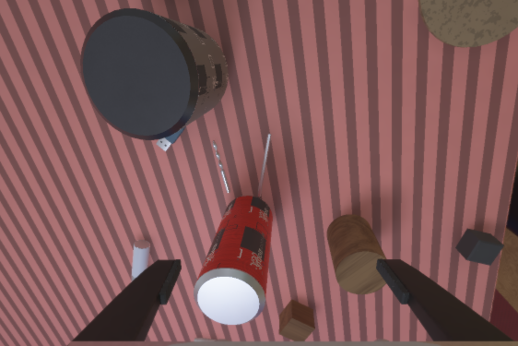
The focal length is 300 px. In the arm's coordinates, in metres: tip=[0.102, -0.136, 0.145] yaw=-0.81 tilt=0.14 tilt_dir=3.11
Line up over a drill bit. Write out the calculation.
Drill bit: pixel (221, 167)
Going straight down, the gripper lands at: (283, 145)
Error right in the image ≈ -0.062 m
Error up in the image ≈ -0.023 m
Image right, in the arm's axes = (cos(yaw), sin(yaw)) = (cos(-0.81), sin(-0.81)) = (0.689, -0.724)
Image up, in the arm's axes = (-sin(yaw), cos(yaw)) = (0.724, 0.689)
Move = error right × image right + error up × image up = -0.062 × (0.689, -0.724) + (-0.023) × (0.724, 0.689) = (-0.059, 0.029) m
Goal = tip + move = (0.102, -0.136) + (-0.059, 0.029) = (0.043, -0.107) m
Distance to move = √((-0.059)² + 0.029²) = 0.066 m
Lined up before moving (within 0.02 m)? 0.066 ≥ 0.02, so no
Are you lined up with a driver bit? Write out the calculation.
Driver bit: pixel (264, 164)
Going straight down, the gripper lands at: (283, 145)
Error right in the image ≈ -0.019 m
Error up in the image ≈ -0.020 m
Image right, in the arm's axes = (cos(yaw), sin(yaw)) = (cos(-0.81), sin(-0.81)) = (0.689, -0.724)
Image up, in the arm's axes = (-sin(yaw), cos(yaw)) = (0.724, 0.689)
Move = error right × image right + error up × image up = -0.019 × (0.689, -0.724) + (-0.020) × (0.724, 0.689) = (-0.028, 0.000) m
Goal = tip + move = (0.102, -0.136) + (-0.028, 0.000) = (0.074, -0.136) m
Distance to move = √((-0.028)² + 0.000²) = 0.028 m
Lined up (within 0.02 m)? 0.028 ≥ 0.02, so no
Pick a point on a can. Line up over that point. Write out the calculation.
Can: pixel (237, 264)
Going straight down, the gripper lands at: (283, 145)
Error right in the image ≈ -0.029 m
Error up in the image ≈ -0.054 m
Image right, in the arm's axes = (cos(yaw), sin(yaw)) = (cos(-0.81), sin(-0.81)) = (0.689, -0.724)
Image up, in the arm's axes = (-sin(yaw), cos(yaw)) = (0.724, 0.689)
Move = error right × image right + error up × image up = -0.029 × (0.689, -0.724) + (-0.054) × (0.724, 0.689) = (-0.059, -0.016) m
Goal = tip + move = (0.102, -0.136) + (-0.059, -0.016) = (0.043, -0.152) m
Distance to move = √((-0.059)² + (-0.016)²) = 0.061 m
Lined up before moving (within 0.02 m)? 0.061 ≥ 0.02, so no
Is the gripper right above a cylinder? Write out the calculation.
Cylinder: pixel (355, 255)
Going straight down, the gripper lands at: (283, 145)
Error right in the image ≈ 0.066 m
Error up in the image ≈ -0.077 m
Image right, in the arm's axes = (cos(yaw), sin(yaw)) = (cos(-0.81), sin(-0.81)) = (0.689, -0.724)
Image up, in the arm's axes = (-sin(yaw), cos(yaw)) = (0.724, 0.689)
Move = error right × image right + error up × image up = 0.066 × (0.689, -0.724) + (-0.077) × (0.724, 0.689) = (-0.010, -0.101) m
Goal = tip + move = (0.102, -0.136) + (-0.010, -0.101) = (0.092, -0.237) m
Distance to move = √((-0.010)² + (-0.101)²) = 0.101 m
Lined up (within 0.02 m)? 0.101 ≥ 0.02, so no
